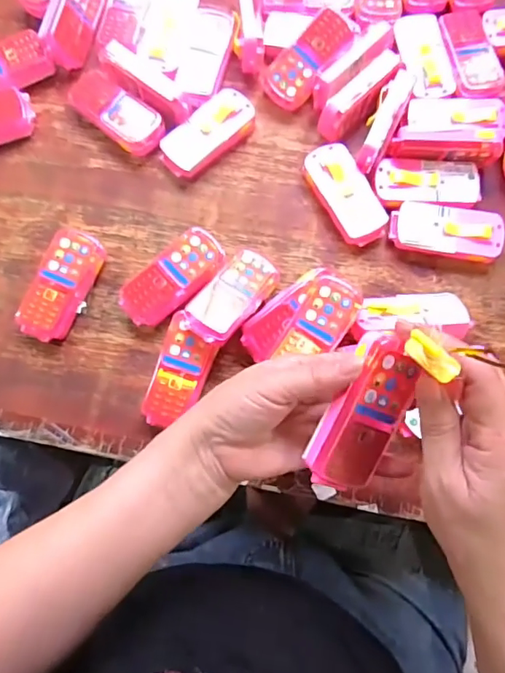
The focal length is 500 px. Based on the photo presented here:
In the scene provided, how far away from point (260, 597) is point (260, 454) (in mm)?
123

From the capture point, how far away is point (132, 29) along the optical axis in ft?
1.666

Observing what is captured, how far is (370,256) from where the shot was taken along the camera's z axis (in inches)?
18.76

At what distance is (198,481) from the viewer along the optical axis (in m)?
0.314

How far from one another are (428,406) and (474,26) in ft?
1.454

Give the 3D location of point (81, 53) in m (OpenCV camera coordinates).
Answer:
(-0.176, -0.293, 0.517)

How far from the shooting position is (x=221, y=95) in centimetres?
49.3

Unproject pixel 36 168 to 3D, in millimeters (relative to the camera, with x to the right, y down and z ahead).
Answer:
(-217, -168, 501)

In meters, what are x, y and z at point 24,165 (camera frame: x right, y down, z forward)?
(-0.228, -0.171, 0.501)

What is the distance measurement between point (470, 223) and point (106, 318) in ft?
1.147

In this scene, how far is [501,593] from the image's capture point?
10.48 inches

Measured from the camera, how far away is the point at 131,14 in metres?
0.513

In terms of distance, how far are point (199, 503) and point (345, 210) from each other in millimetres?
296

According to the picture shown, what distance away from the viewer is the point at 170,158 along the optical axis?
0.479 m

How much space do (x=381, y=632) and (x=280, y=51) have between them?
1.801ft

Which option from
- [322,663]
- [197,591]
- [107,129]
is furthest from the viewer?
[107,129]

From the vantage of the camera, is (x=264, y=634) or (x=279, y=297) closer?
(x=264, y=634)

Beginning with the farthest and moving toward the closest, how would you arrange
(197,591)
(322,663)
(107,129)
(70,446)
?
(107,129) → (70,446) → (197,591) → (322,663)

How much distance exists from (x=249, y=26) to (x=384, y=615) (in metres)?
0.569

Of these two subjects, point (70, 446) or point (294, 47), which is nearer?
point (70, 446)

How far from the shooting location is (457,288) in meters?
0.467

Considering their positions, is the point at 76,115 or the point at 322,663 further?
the point at 76,115

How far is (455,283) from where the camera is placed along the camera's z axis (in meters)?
0.469
